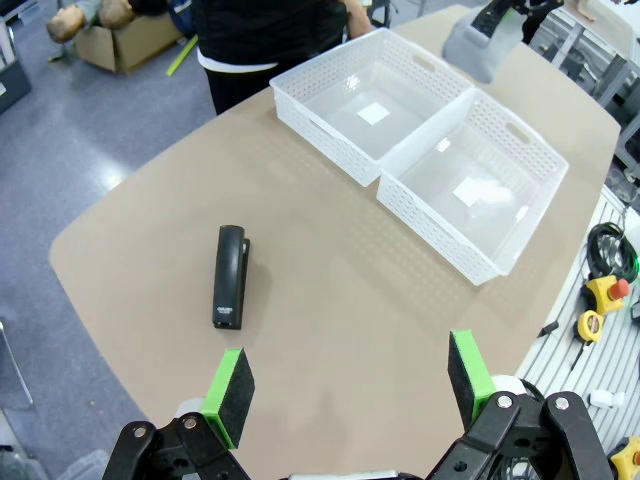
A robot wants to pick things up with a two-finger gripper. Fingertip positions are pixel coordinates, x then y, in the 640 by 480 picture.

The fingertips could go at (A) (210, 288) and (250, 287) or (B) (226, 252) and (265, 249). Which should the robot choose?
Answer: A

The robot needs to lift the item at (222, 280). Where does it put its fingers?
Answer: [[210, 279], [251, 282]]

